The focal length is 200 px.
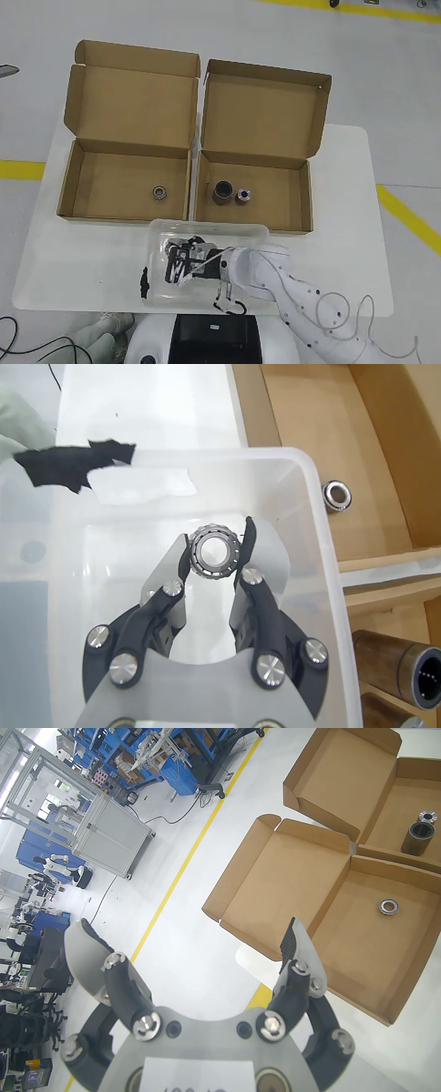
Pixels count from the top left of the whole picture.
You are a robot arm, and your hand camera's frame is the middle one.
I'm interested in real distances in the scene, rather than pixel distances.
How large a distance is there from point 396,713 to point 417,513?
0.217 metres

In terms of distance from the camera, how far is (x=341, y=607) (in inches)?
4.52

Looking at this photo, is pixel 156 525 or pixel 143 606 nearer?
pixel 143 606

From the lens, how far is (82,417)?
0.657 ft

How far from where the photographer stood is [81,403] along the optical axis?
0.202 m

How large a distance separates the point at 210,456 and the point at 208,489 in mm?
42

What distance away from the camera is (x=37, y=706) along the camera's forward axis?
152 mm

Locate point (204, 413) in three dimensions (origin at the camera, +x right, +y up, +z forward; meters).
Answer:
(-0.020, 0.164, 0.229)

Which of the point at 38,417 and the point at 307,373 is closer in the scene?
the point at 307,373

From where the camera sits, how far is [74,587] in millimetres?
173

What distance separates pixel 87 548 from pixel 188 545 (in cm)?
12.8

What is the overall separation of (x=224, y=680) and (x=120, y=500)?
0.488ft

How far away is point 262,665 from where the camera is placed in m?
0.060

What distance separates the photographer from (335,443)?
0.251 meters

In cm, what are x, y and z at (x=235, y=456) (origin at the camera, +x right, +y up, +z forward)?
(0.9, 5.7, 12.2)

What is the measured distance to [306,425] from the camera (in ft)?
0.811

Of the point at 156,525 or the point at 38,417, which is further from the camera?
the point at 38,417
